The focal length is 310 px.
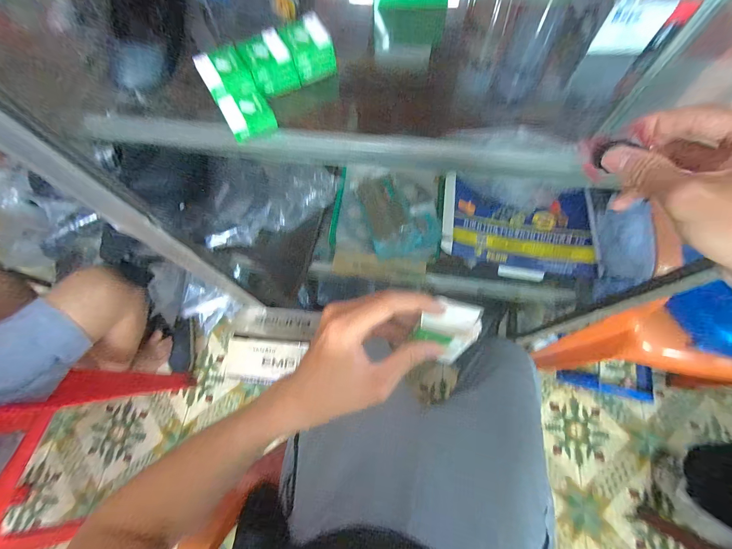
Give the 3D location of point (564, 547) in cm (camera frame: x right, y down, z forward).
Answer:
(50.7, 69.8, 80.3)

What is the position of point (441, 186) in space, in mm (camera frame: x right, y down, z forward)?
(162, -187, 672)

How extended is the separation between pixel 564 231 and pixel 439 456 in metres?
0.477

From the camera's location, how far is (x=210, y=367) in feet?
3.335

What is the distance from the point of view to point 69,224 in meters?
0.626

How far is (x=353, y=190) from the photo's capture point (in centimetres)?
70.2

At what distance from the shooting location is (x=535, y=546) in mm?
412

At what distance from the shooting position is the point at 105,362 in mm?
690

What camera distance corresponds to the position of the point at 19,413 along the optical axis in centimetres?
52.3

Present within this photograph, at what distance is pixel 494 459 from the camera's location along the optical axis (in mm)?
489

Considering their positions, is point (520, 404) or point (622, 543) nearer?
point (520, 404)

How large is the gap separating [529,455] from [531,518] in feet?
0.281

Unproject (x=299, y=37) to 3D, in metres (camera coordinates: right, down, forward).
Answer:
(-0.069, -0.244, 0.324)

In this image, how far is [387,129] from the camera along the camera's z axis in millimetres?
662

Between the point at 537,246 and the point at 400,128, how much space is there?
0.365 meters

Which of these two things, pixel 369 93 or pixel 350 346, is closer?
pixel 350 346

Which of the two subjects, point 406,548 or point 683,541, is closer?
point 406,548

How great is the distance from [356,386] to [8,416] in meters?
0.641

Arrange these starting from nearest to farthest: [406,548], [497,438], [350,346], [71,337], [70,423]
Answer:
[350,346] < [406,548] < [497,438] < [71,337] < [70,423]

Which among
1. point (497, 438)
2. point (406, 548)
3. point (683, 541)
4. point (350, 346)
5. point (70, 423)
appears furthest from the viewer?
point (70, 423)

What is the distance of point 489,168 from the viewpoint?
0.627 metres

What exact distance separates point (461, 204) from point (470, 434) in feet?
1.388

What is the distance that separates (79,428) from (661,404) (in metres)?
1.689
